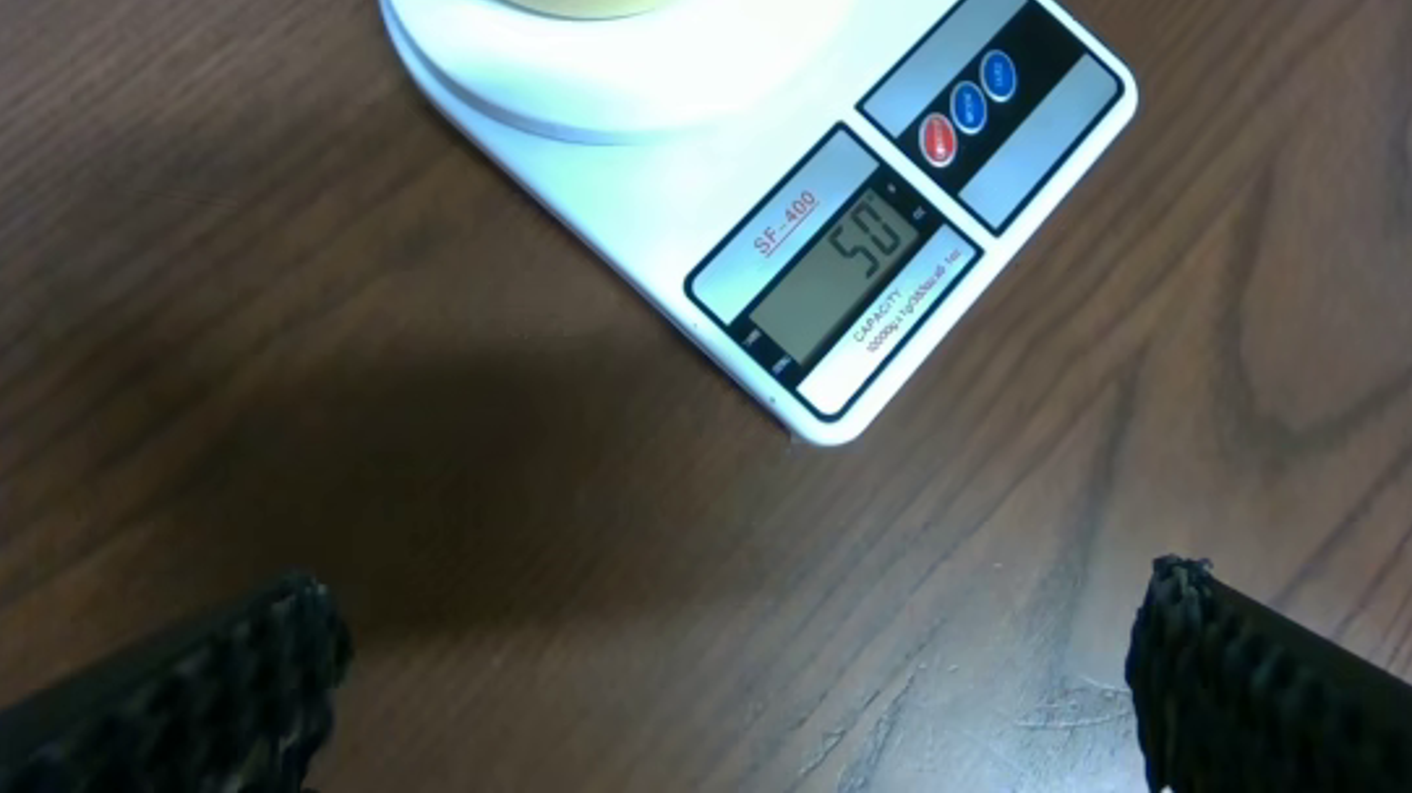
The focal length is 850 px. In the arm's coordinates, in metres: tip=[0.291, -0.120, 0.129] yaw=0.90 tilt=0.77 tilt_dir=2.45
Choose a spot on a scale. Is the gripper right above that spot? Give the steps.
Scale: pixel (810, 139)
Spot straight below the gripper: (728, 608)
Error right in the image ≈ 0.021 m
Error up in the image ≈ 0.125 m
Image right, in the arm's axes = (cos(yaw), sin(yaw)) = (cos(0.90), sin(0.90)) = (0.622, 0.783)
Image up, in the arm's axes = (-sin(yaw), cos(yaw)) = (-0.783, 0.622)
Move = error right × image right + error up × image up = 0.021 × (0.622, 0.783) + 0.125 × (-0.783, 0.622) = (-0.085, 0.094) m
Goal = tip + move = (0.291, -0.120) + (-0.085, 0.094) = (0.206, -0.026) m
Distance to move = √((-0.085)² + 0.094²) = 0.127 m
Lined up (within 0.02 m)? 0.127 ≥ 0.02, so no
